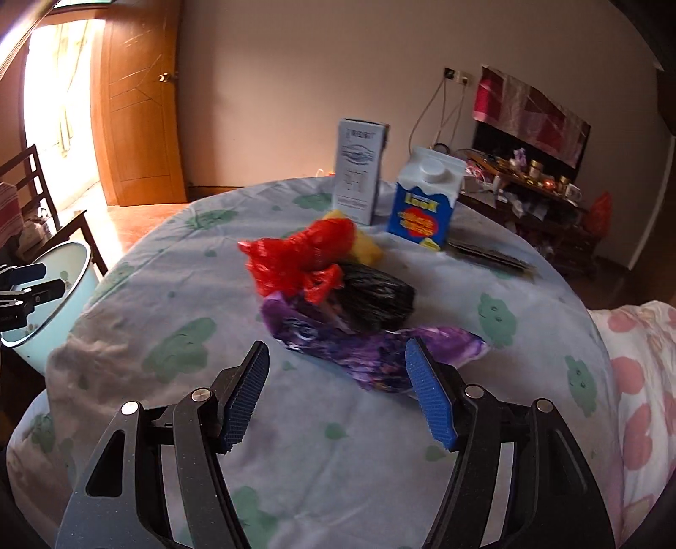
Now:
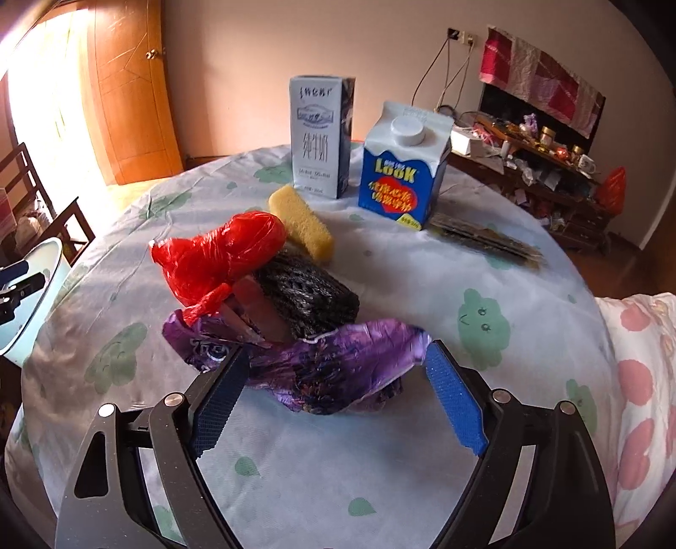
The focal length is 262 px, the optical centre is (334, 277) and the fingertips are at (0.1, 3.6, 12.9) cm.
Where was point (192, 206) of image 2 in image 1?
[241, 222]
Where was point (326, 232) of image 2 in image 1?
[377, 247]
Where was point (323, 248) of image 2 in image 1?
[375, 259]
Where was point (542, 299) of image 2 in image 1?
[538, 300]
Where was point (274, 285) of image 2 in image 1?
[347, 283]
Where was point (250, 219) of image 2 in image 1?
[336, 222]
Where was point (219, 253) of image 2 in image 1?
[309, 250]
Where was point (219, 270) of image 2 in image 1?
[307, 265]
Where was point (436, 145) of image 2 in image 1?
[454, 182]
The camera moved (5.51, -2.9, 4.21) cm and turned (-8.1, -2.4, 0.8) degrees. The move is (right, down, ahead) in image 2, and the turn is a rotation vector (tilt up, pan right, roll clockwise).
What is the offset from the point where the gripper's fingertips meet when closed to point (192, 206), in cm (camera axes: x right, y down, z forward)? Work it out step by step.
Same point in image 1: (241, 222)
Lens distortion: too large to triangulate
Estimated depth ≈ 25.2 cm
Right of the camera ≈ -15.8 cm
Down from the camera ≈ -7.9 cm
From the fingertips = (right, down, depth) − fingertips = (-15.8, -7.9, 25.2) − (0.1, 3.6, 12.9) = (-15.9, -11.5, 12.3) cm
Between the fingers? no
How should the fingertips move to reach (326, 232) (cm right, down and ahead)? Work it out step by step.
Same point in image 1: (377, 247)
Lens distortion: small
Corrected for the turn = (377, 247) rotated by (8.1, 2.4, -0.8) degrees = (389, 207)
Disparity in x = 389 − 326 = 63 px
Pixels from centre = 389 − 334 = 55 px
Depth = (focal length × move right − pixels from centre × move ahead) ÷ disparity = (262 × 5.51 − 55 × 4.21) ÷ 63 = (1443.62 − 231.55) ÷ 63 = 1212.07 ÷ 63 = 19.2 cm
Right of the camera = (x − centre x) × depth ÷ focal length = (326 − 334) × 19.2 ÷ 262 = -0.6 cm
Down from the camera = (y − centre y) × depth ÷ focal length = (232 − 277) × 19.2 ÷ 262 = -3.3 cm
From the fingertips = (right, down, depth) − fingertips = (-0.6, -3.3, 19.2) − (0.1, 3.6, 12.9) = (-0.7, -6.9, 6.3) cm
Between the fingers? no
